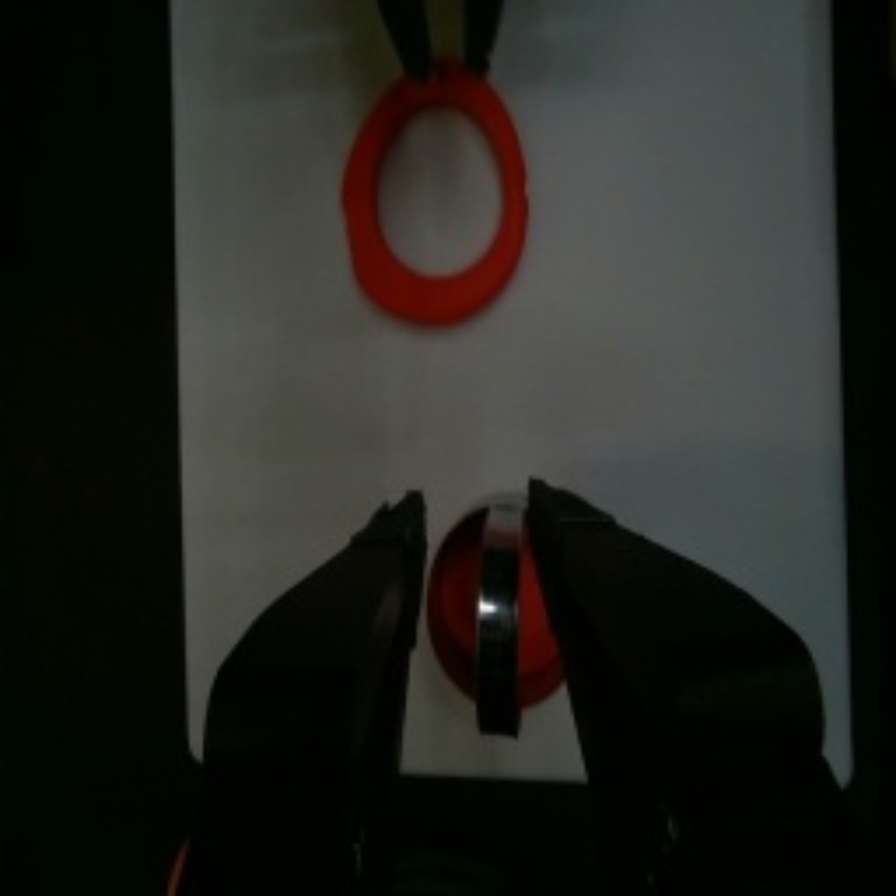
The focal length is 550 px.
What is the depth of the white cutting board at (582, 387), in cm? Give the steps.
Actual span ≈ 27.1 cm
Edges: (184, 397), (838, 382)
Span in pixels = sqrt((838 - 184)^2 + (397 - 382)^2) = 654 px
Depth = focal length * actual span / span in pixels = 550 * 27.1 / 654 = 22.8 cm
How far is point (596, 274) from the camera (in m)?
0.22
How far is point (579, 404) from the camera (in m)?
0.22
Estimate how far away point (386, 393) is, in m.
0.23
